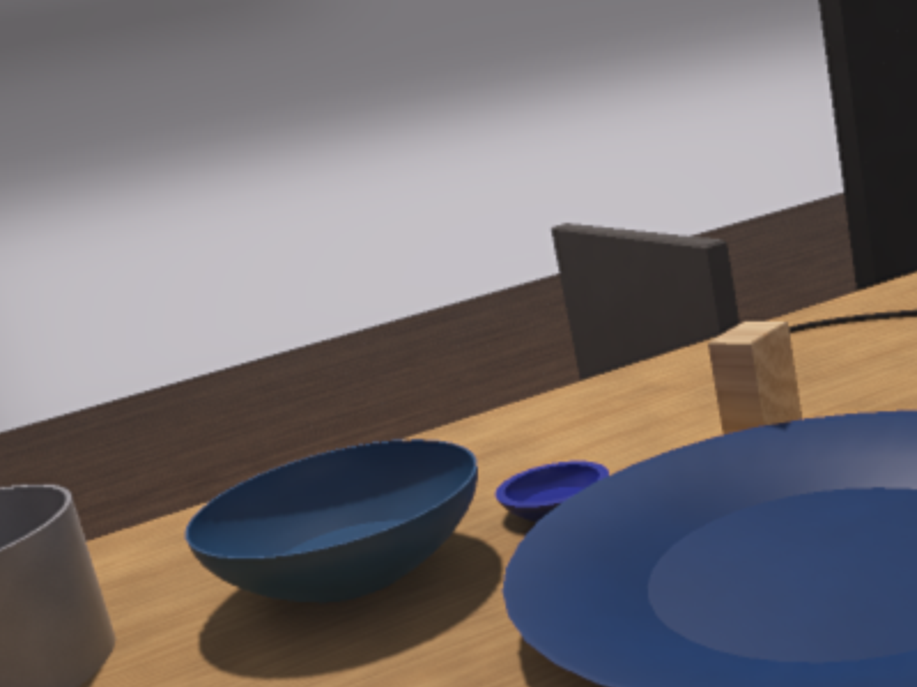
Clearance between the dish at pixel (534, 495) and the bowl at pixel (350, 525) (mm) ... 18
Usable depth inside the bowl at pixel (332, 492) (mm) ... 30
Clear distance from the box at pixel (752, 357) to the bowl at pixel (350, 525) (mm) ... 121
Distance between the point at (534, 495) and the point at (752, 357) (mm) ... 117
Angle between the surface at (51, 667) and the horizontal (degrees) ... 90
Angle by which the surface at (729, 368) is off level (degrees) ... 90
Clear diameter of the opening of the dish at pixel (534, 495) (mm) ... 43
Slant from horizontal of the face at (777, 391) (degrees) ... 90
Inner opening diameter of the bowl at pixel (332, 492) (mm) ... 121
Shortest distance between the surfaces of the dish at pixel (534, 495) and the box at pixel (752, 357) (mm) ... 61
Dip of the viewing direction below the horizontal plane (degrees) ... 13
